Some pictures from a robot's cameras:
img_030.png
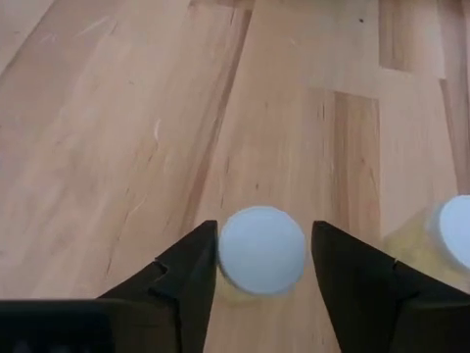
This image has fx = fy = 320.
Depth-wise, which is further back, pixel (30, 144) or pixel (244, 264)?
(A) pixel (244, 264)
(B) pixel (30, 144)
B
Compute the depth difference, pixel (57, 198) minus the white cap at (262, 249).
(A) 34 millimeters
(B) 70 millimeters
B
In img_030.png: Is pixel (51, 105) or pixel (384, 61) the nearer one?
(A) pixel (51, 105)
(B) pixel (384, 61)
A
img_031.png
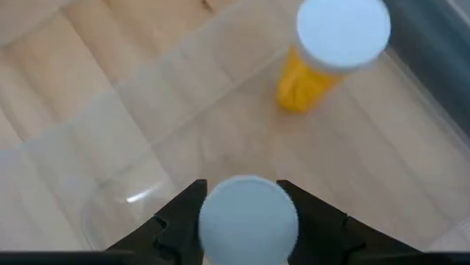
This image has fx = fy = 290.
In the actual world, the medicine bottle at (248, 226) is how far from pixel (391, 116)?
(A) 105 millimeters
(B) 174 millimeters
A
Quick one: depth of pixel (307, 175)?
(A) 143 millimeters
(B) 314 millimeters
A
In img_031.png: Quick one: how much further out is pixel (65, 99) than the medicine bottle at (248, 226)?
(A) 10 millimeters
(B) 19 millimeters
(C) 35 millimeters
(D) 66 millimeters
D
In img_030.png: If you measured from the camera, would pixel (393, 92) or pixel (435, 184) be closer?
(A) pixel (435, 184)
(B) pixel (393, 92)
A
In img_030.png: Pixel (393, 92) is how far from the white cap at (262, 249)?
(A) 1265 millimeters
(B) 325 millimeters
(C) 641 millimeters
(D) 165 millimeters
D
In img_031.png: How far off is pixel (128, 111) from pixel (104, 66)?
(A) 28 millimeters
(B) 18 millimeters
A
